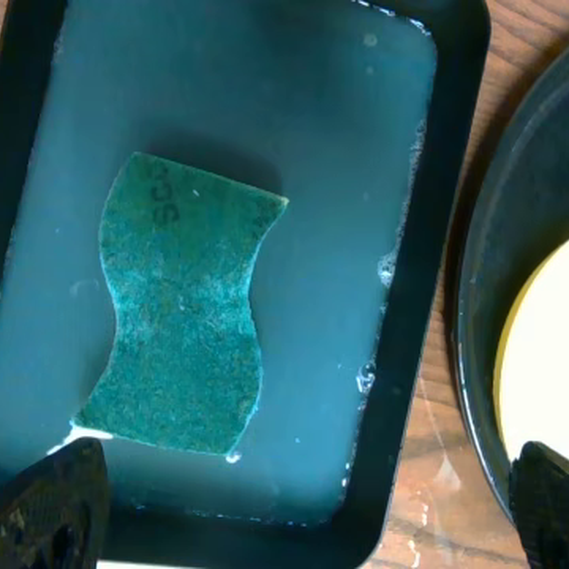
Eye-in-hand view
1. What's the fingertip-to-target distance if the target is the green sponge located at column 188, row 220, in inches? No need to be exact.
roughly 6 in
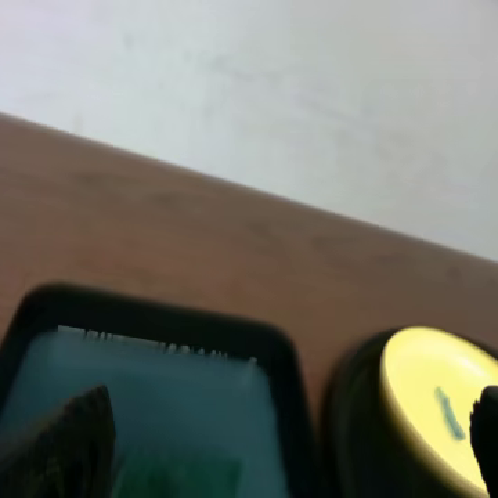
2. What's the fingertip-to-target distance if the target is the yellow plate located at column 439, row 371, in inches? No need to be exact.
roughly 15 in
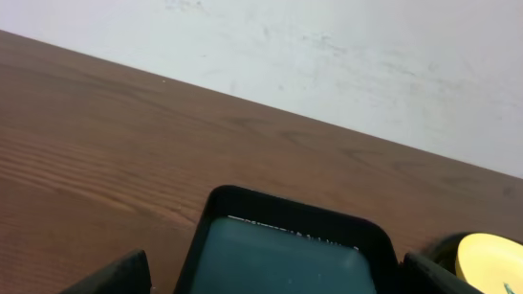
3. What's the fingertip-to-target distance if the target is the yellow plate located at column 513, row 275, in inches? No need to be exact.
roughly 16 in
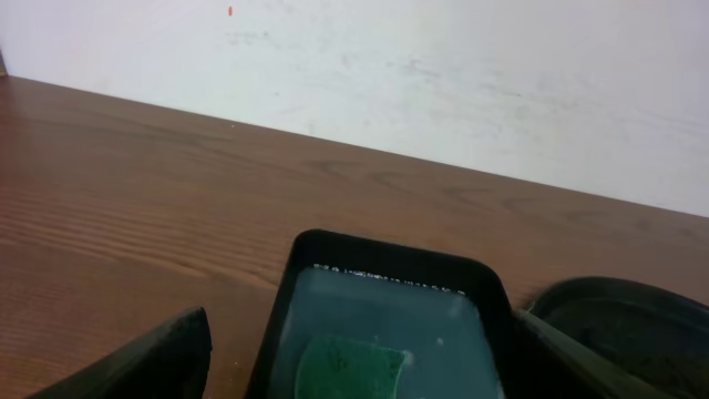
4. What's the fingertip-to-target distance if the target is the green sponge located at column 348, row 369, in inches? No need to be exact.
roughly 6 in
